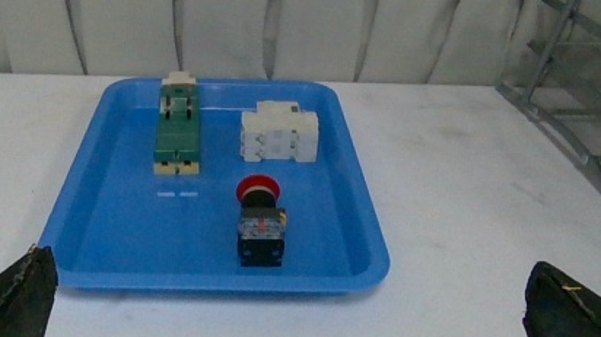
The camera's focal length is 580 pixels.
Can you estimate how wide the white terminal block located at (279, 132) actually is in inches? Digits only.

2.9

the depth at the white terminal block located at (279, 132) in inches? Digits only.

22.6

